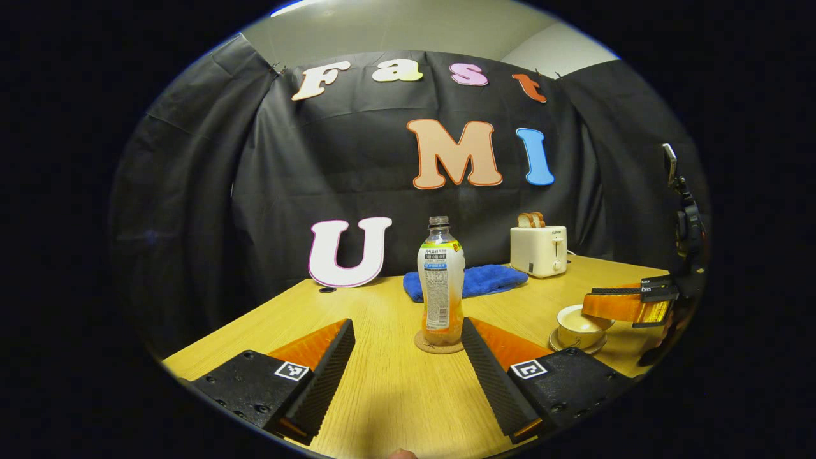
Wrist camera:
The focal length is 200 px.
Was the camera aimed too far right to have the white toaster centred?
A) yes B) no
Answer: B
If this photo were cropped to just its left half, would most of the white toaster survive the crop?
A) yes B) no
Answer: B
Should the photographer's focus distance for the bottle located at (440, 259) be set nearer or farther compared with that for the white toaster?
A) nearer B) farther
Answer: A
